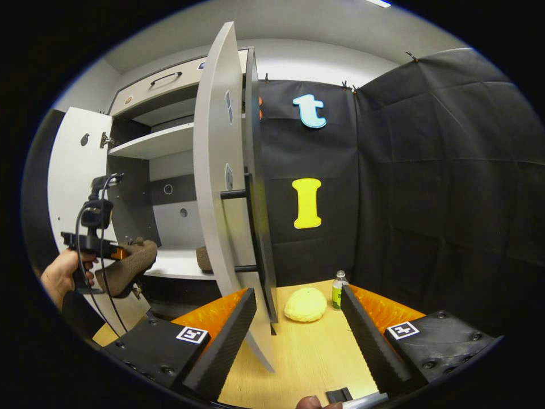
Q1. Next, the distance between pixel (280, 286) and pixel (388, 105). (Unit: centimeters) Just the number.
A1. 140.5

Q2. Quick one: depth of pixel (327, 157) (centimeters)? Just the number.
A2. 102.9

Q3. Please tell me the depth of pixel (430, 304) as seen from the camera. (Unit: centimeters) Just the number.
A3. 48.3

